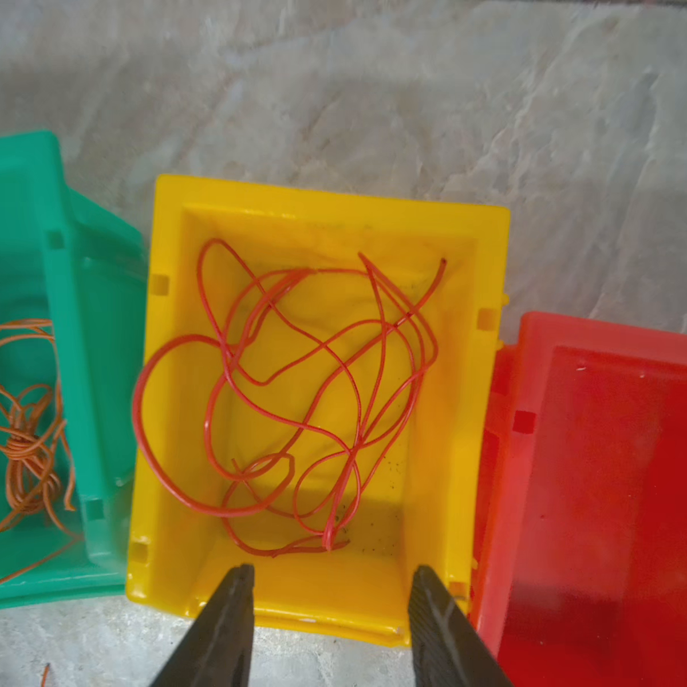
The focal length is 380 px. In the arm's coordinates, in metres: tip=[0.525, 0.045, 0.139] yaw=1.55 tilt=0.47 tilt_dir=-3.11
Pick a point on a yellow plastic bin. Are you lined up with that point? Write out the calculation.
Yellow plastic bin: pixel (332, 197)
Where the gripper would land: (336, 464)
Gap right in the picture ≈ -0.001 m
Gap up in the picture ≈ 0.103 m
Picture right, in the arm's axes = (cos(yaw), sin(yaw)) = (cos(1.55), sin(1.55)) = (0.021, 1.000)
Picture up, in the arm's axes = (-sin(yaw), cos(yaw)) = (-1.000, 0.021)
Move = gap right × picture right + gap up × picture up = -0.001 × (0.021, 1.000) + 0.103 × (-1.000, 0.021) = (-0.103, 0.001) m
New position = tip + move = (0.525, 0.045) + (-0.103, 0.001) = (0.422, 0.046) m
Length of the move = √((-0.103)² + 0.001²) = 0.103 m
Lined up (within 0.02 m)? 0.103 ≥ 0.02, so no
